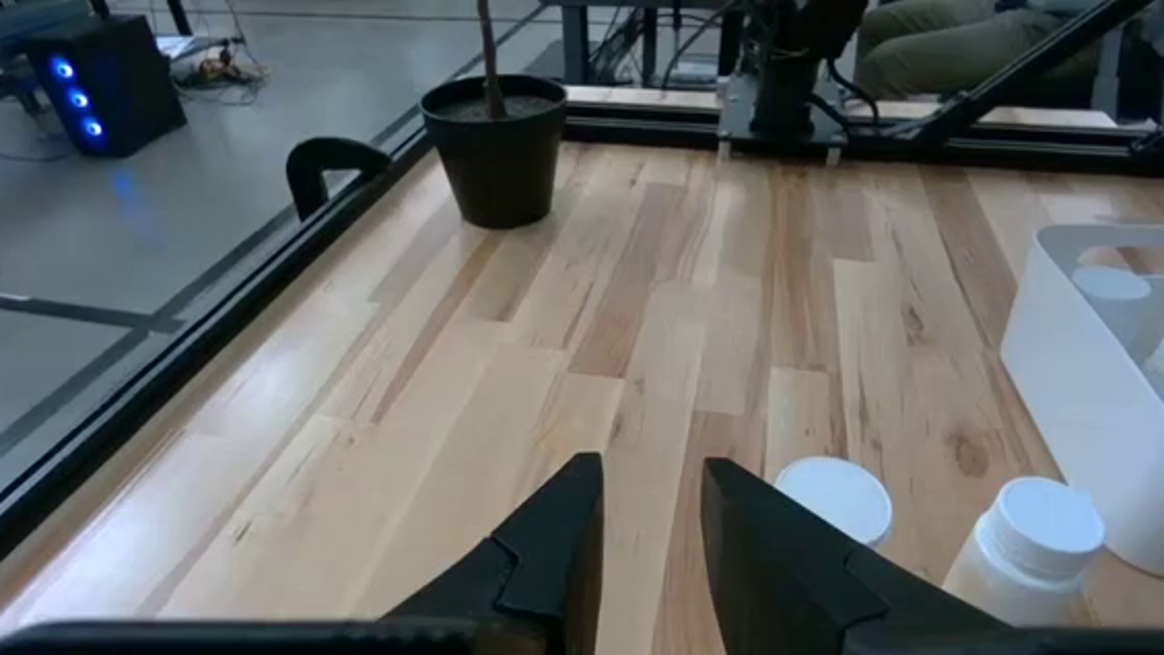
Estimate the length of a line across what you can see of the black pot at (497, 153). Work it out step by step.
Real span ~ 9.4 cm
Edges: (439, 152), (557, 152)
Span in the image = 557 - 439 = 118 px
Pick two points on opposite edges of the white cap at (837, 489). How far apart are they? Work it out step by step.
Real span ~ 4.3 cm
Edges: (793, 461), (890, 524)
Span in the image = sqrt((890 - 793)**2 + (524 - 461)**2) = 116 px
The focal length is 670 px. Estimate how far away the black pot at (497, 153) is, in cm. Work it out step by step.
Depth = focal length * real span / span in the image = 670 * 9.4 / 118 = 53.4 cm
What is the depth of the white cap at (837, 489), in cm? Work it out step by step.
Depth = focal length * real span / span in the image = 670 * 4.3 / 116 = 24.8 cm
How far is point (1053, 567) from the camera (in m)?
0.239
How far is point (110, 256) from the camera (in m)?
2.246
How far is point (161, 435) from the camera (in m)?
0.388
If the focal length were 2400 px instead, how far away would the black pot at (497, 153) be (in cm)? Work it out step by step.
Depth = focal length * real span / span in the image = 2400 * 9.4 / 118 = 191.2 cm
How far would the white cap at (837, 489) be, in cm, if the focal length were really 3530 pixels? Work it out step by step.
Depth = focal length * real span / span in the image = 3530 * 4.3 / 116 = 130.9 cm
